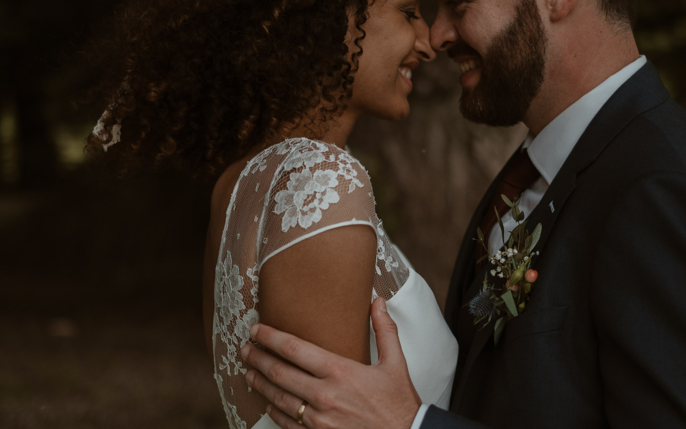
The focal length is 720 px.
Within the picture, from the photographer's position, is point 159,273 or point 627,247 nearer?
point 627,247

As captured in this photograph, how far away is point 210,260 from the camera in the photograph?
2.26 metres

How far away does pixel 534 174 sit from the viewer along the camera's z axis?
246cm

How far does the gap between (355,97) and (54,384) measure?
5.18 meters

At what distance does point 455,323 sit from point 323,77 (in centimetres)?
99

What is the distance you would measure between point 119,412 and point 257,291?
4521 millimetres

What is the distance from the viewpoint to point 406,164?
509 cm

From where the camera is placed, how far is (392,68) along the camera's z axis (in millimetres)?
2308

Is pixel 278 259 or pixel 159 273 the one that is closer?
pixel 278 259

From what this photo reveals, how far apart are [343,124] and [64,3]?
715 centimetres

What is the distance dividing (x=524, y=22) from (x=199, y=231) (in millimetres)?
6489

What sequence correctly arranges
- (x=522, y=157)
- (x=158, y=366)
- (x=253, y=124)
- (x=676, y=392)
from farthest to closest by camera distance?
(x=158, y=366), (x=522, y=157), (x=253, y=124), (x=676, y=392)

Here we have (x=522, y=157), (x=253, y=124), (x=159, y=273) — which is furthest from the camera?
(x=159, y=273)

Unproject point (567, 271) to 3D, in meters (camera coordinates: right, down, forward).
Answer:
(0.58, 0.15, 1.89)

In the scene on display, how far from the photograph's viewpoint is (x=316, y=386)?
5.64 feet

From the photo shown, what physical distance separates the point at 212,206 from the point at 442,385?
2.93ft

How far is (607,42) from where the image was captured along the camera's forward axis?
230cm

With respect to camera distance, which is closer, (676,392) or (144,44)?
(676,392)

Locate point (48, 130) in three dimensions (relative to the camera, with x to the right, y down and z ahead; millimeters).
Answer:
(-6864, -1964, 16519)

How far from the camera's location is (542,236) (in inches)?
79.2

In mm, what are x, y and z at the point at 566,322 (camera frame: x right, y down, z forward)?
(565, 273, 1854)

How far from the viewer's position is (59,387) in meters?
6.30

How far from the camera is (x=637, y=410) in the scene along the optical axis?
5.48 feet
